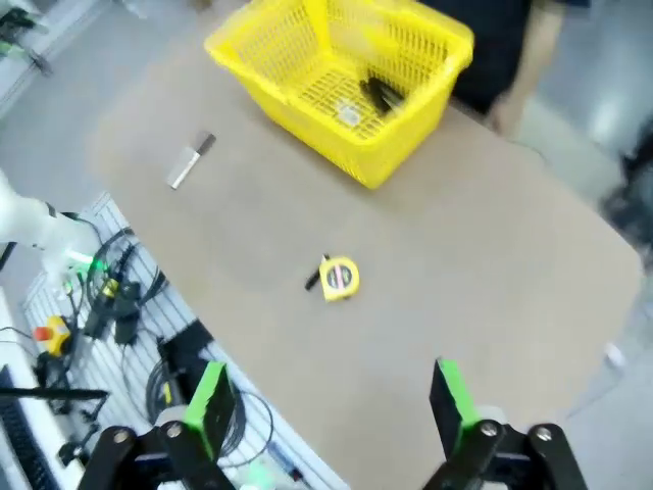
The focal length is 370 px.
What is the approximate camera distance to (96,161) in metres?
0.767

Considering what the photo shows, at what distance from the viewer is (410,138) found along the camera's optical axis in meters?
0.538

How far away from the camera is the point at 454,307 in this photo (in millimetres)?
528

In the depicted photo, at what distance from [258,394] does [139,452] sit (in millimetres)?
640

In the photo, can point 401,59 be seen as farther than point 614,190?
No

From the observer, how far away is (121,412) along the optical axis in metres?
0.708

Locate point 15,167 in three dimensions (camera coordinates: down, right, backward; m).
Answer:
(-0.725, -2.628, -2.258)

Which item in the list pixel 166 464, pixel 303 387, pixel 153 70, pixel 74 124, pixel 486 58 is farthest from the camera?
pixel 74 124

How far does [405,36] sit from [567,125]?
1.617 m

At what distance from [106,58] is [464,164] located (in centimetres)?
307.6

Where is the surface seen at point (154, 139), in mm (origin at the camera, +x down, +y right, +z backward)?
(-258, -389, -744)

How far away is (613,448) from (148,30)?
13.024ft

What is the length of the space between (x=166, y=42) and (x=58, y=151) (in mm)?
1135

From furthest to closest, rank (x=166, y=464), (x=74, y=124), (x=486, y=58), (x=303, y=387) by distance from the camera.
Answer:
(x=74, y=124), (x=486, y=58), (x=303, y=387), (x=166, y=464)

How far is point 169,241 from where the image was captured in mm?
653

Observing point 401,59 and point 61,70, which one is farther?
point 61,70

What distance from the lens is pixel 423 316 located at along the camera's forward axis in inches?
20.97

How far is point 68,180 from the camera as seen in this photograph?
2.013 metres

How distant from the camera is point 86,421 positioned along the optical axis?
0.643 m

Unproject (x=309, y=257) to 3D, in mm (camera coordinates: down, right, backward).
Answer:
(6, -28, -593)

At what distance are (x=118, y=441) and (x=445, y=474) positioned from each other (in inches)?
3.44

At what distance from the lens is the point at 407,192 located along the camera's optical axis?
1.960 feet

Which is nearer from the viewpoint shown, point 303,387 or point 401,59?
point 303,387
